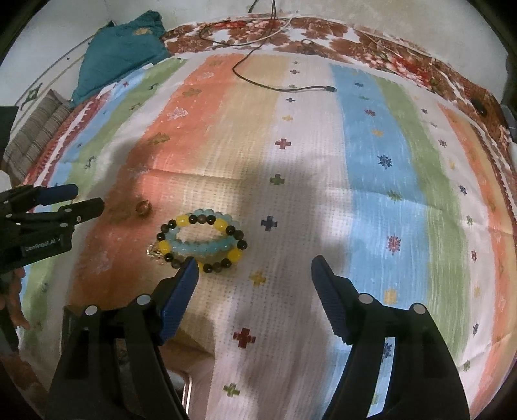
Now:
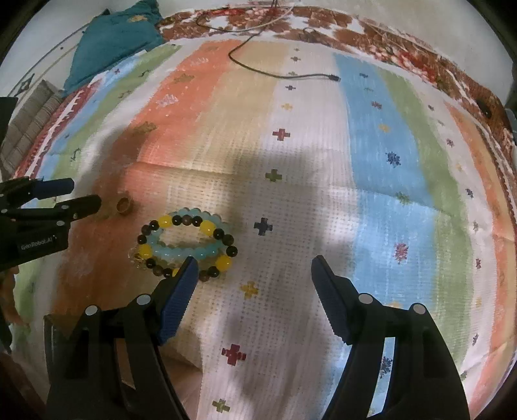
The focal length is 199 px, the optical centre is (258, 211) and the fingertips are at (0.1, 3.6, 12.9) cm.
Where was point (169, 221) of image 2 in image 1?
[186, 220]
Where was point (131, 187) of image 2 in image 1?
[148, 192]
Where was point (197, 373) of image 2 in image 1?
[210, 359]
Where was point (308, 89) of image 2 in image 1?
[306, 100]
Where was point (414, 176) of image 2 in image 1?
[406, 175]
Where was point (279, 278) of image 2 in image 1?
[284, 268]
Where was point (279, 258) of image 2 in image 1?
[283, 250]
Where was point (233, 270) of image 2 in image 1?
[243, 261]
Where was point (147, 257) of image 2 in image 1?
[165, 252]
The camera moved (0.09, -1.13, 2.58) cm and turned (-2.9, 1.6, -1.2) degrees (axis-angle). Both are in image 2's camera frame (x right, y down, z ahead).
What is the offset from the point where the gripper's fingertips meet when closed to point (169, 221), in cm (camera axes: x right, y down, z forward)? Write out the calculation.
In image 1: (186, 220)
Lens distortion: small
With the camera's turn undone = (186, 220) rotated by (2.9, -1.6, 1.2) degrees = (180, 208)
Disparity in y = 208 - 221 = -13 px
Pixels from centre = 208 - 211 = -3 px
Depth = (focal length * move down - pixels from centre * move ahead) / disparity = (199 * (-1.13) - (-3) * 2.58) / (-13) = (-224.87 - (-7.74)) / (-13) = -217.13 / (-13) = 16.7 cm
Right of the camera ~ -8.0 cm
Down from the camera ~ 0.9 cm
Offset = (right, down, depth) - fingertips = (-8.0, 0.9, 16.7) - (0.1, 3.6, 12.9) = (-8.1, -2.7, 3.8) cm
Between the fingers? no
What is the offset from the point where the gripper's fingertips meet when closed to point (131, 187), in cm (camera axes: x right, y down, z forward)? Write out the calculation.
In image 1: (148, 192)
Lens distortion: too large to triangulate
Estimated depth ~ 19.3 cm
Right of the camera ~ -14.5 cm
Down from the camera ~ -2.7 cm
Offset = (right, down, depth) - fingertips = (-14.5, -2.7, 19.3) - (0.1, 3.6, 12.9) = (-14.6, -6.3, 6.4) cm
Between the fingers? no
